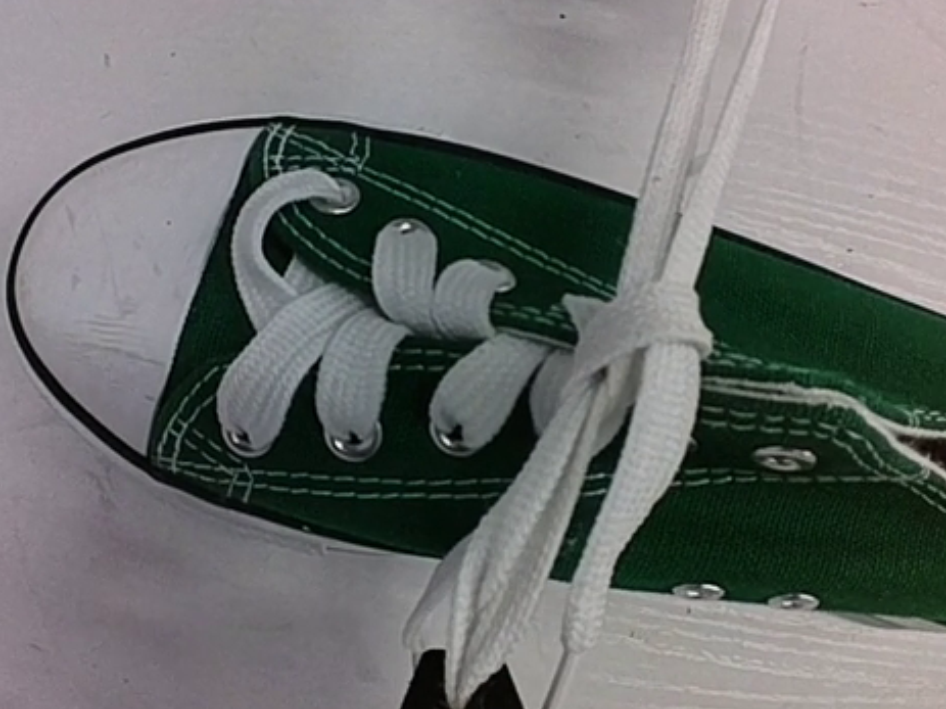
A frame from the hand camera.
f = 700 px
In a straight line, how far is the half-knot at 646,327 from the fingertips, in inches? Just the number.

2.2

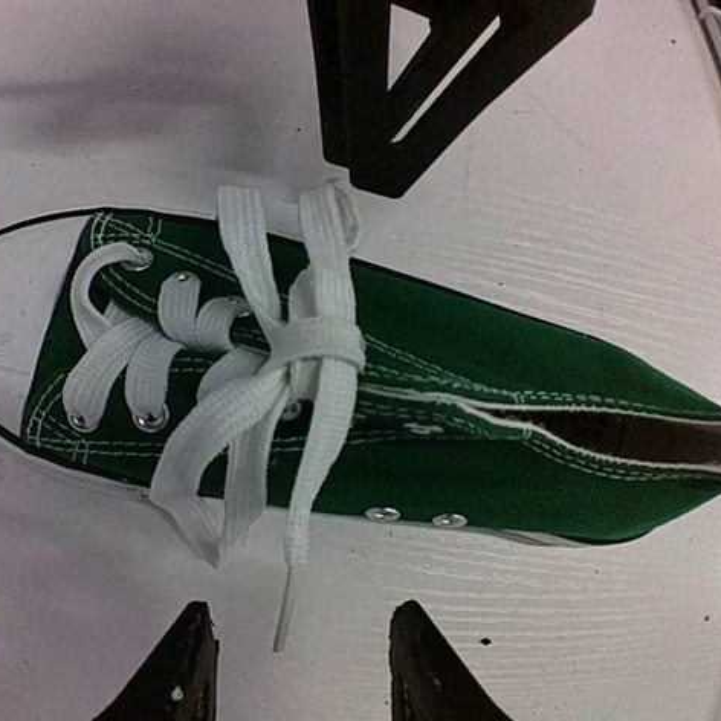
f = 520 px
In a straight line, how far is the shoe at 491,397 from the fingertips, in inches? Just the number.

2.5

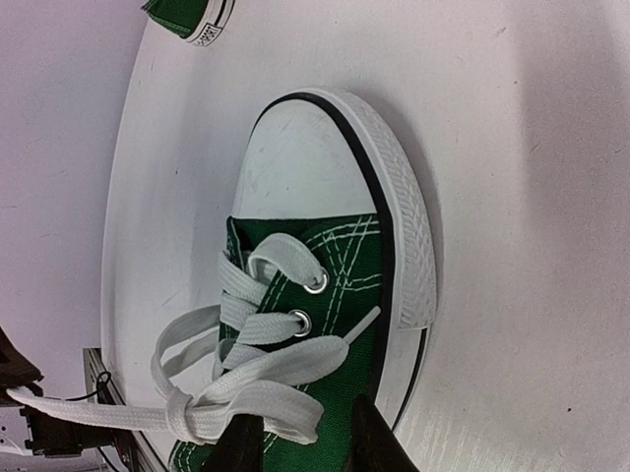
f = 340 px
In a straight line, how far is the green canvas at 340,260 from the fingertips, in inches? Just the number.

1.8

